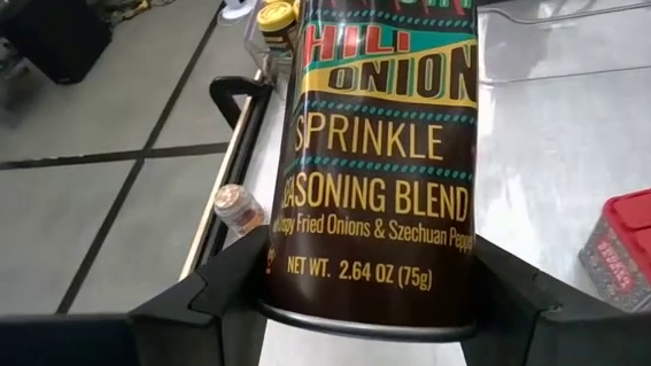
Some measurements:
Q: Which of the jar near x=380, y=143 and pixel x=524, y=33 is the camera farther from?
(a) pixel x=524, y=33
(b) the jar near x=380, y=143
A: a
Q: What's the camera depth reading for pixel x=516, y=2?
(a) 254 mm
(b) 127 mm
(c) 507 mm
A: c
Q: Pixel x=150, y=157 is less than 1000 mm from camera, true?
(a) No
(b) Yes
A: a
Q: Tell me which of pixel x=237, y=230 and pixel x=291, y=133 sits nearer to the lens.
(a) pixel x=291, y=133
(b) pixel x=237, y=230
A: a
